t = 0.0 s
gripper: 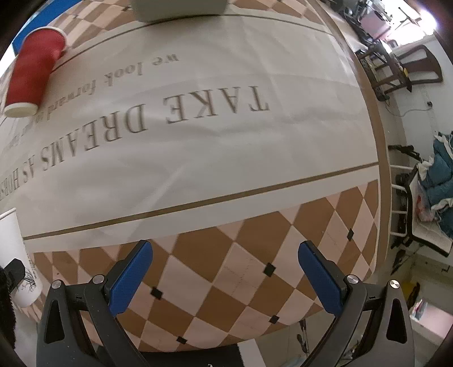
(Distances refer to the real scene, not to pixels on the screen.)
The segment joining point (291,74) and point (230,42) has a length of 75 mm.
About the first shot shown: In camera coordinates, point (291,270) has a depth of 167 mm.
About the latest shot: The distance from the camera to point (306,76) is 153 mm.
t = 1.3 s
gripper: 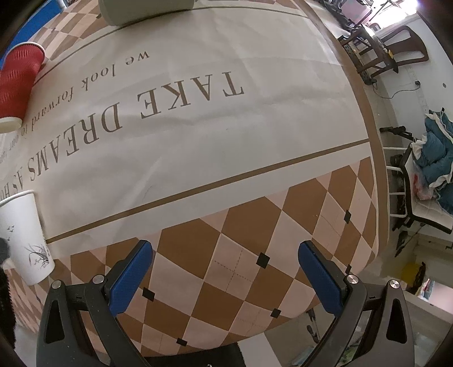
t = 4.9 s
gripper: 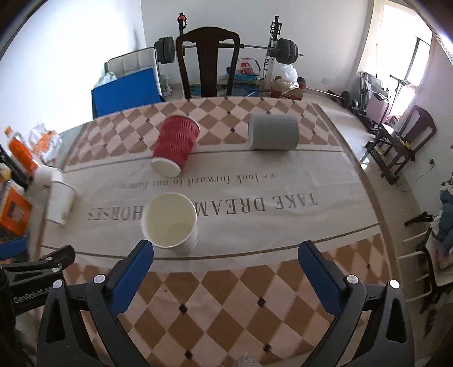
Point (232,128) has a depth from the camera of 425 mm.
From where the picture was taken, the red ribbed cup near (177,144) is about 306 mm away.
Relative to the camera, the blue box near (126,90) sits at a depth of 840 mm.
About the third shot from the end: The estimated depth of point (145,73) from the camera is 129 mm.
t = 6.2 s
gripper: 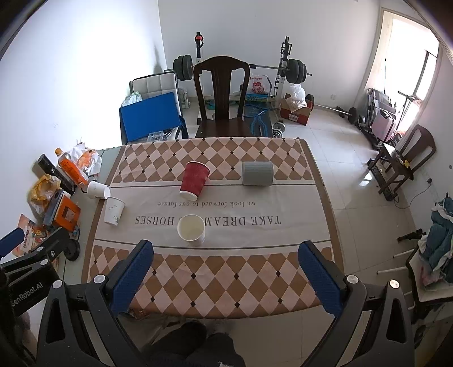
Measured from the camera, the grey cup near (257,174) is 548 mm away.
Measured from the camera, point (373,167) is 1590 mm away.
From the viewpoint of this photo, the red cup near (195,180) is 542 mm away.
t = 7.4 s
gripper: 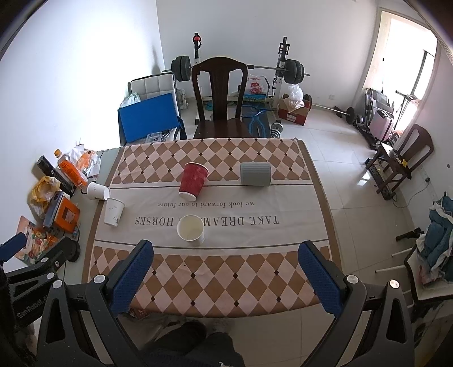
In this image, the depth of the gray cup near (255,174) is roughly 556 mm.
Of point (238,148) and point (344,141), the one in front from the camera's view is point (238,148).
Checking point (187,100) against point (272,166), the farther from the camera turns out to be point (187,100).
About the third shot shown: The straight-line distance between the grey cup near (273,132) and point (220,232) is 220 mm.
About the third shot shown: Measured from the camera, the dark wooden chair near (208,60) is 901 mm away.
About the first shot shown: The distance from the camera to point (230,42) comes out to 137 mm.
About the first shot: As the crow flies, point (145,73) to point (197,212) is 145 mm.
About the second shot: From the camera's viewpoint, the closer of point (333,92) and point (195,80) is point (195,80).
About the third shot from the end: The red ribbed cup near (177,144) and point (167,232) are 159 mm apart.
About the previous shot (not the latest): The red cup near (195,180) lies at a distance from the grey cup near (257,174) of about 199 mm.
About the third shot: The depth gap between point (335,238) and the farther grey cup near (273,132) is 50 mm.
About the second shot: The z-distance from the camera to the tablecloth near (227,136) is 142 mm.
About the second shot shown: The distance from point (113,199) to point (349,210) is 252 mm.
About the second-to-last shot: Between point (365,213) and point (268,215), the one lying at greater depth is point (365,213).
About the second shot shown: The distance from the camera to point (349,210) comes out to 173 mm.
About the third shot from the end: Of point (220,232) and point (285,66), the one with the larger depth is point (285,66).
